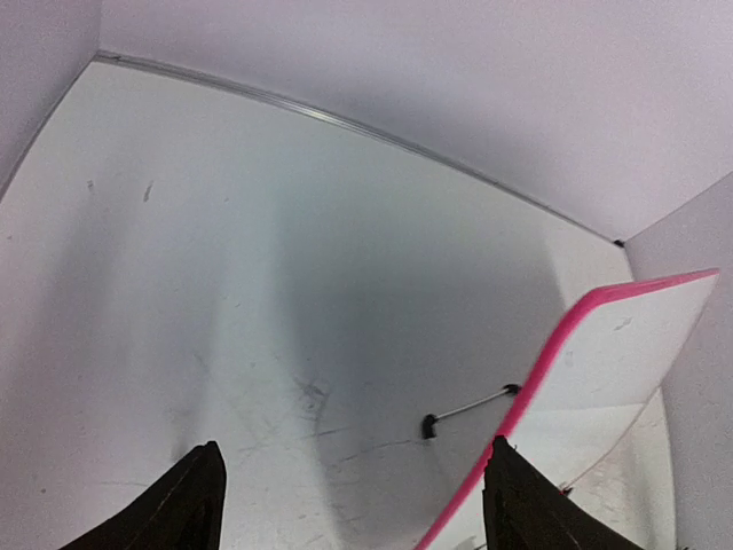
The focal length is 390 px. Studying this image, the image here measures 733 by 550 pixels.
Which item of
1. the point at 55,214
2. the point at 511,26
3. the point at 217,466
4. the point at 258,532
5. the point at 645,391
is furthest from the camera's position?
the point at 511,26

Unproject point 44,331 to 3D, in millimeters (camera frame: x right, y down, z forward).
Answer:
(-266, 54, 255)

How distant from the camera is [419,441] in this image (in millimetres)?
362

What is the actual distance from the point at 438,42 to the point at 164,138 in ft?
1.21

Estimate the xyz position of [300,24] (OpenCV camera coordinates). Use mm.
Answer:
(-73, -315, 436)

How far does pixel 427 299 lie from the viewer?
1.480 ft

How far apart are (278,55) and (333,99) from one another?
0.11m

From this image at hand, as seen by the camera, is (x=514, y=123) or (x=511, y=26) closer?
(x=511, y=26)

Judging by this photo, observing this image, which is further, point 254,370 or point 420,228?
point 420,228

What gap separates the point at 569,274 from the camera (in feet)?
2.06

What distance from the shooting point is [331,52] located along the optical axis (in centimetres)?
47.3

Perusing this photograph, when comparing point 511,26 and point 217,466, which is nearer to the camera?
point 217,466

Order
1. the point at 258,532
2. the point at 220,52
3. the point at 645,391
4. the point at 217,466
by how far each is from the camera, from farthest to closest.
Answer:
1. the point at 220,52
2. the point at 645,391
3. the point at 258,532
4. the point at 217,466

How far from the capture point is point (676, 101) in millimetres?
467

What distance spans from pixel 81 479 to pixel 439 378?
1.179 ft

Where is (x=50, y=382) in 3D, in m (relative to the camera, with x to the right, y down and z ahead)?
(-0.249, 0.093, 0.241)

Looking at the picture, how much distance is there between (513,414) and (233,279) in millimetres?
285

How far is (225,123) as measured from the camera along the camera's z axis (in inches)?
17.43

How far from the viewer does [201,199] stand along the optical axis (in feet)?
1.25

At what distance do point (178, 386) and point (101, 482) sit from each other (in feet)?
0.35

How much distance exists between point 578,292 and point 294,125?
0.55 m

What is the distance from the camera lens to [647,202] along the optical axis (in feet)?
2.29

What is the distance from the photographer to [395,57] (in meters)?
0.48
